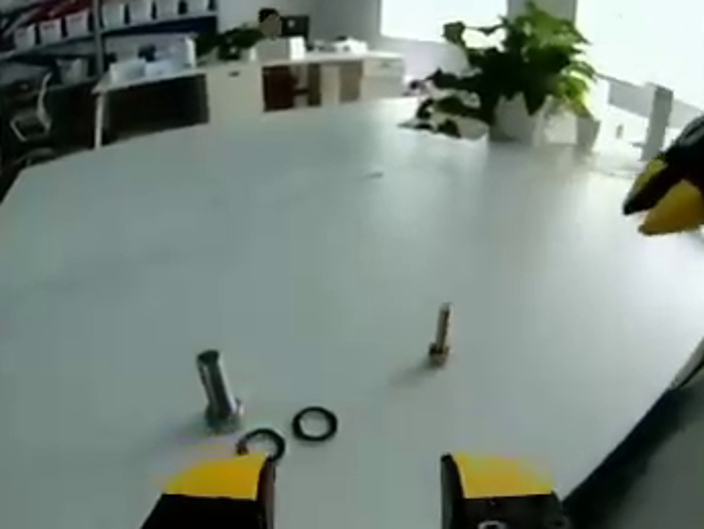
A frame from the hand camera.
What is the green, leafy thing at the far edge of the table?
A potted plant
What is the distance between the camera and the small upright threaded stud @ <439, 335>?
35.3 cm
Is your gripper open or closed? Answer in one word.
Open
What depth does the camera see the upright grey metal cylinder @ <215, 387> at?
28.2 cm
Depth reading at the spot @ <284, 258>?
51.2 cm
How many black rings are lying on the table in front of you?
Two
